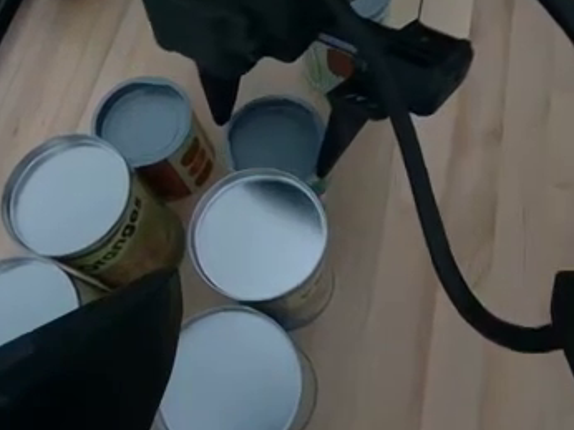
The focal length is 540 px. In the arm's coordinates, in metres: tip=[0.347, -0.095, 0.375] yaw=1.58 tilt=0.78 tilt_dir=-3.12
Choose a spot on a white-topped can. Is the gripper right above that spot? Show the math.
White-topped can: at (20, 293)
Where the gripper would land: (353, 403)
Offset right in the picture ≈ -0.163 m
Offset up in the picture ≈ 0.043 m
Picture right, in the arm's axes = (cos(yaw), sin(yaw)) = (cos(1.58), sin(1.58)) = (-0.009, 1.000)
Picture up, in the arm's axes = (-sin(yaw), cos(yaw)) = (-1.000, -0.009)
Move = offset right * picture right + offset up * picture up = -0.163 * (-0.009, 1.000) + 0.043 * (-1.000, -0.009) = (-0.042, -0.163) m
New position = tip + move = (0.347, -0.095) + (-0.042, -0.163) = (0.305, -0.258) m
Distance to move = sqrt((-0.042)^2 + (-0.163)^2) = 0.168 m
Lined up (within 0.02 m)? 0.168 >= 0.02, so no
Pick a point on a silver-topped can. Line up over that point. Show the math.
Silver-topped can: at (261, 224)
Where the gripper would land: (353, 403)
Offset right in the picture ≈ -0.046 m
Offset up in the picture ≈ 0.076 m
Picture right, in the arm's axes = (cos(yaw), sin(yaw)) = (cos(1.58), sin(1.58)) = (-0.009, 1.000)
Picture up, in the arm's axes = (-sin(yaw), cos(yaw)) = (-1.000, -0.009)
Move = offset right * picture right + offset up * picture up = -0.046 * (-0.009, 1.000) + 0.076 * (-1.000, -0.009) = (-0.076, -0.047) m
New position = tip + move = (0.347, -0.095) + (-0.076, -0.047) = (0.271, -0.142) m
Distance to move = sqrt((-0.076)^2 + (-0.047)^2) = 0.089 m
Lined up to begin with (within 0.02 m)? 0.089 >= 0.02, so no
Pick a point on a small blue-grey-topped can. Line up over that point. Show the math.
Small blue-grey-topped can: at (276, 135)
Where the gripper would land: (353, 403)
Offset right in the picture ≈ -0.046 m
Offset up in the picture ≈ 0.150 m
Picture right, in the arm's axes = (cos(yaw), sin(yaw)) = (cos(1.58), sin(1.58)) = (-0.009, 1.000)
Picture up, in the arm's axes = (-sin(yaw), cos(yaw)) = (-1.000, -0.009)
Move = offset right * picture right + offset up * picture up = -0.046 * (-0.009, 1.000) + 0.150 * (-1.000, -0.009) = (-0.150, -0.047) m
New position = tip + move = (0.347, -0.095) + (-0.150, -0.047) = (0.197, -0.142) m
Distance to move = sqrt((-0.150)^2 + (-0.047)^2) = 0.157 m
Lined up to begin with (within 0.02 m)? 0.157 >= 0.02, so no
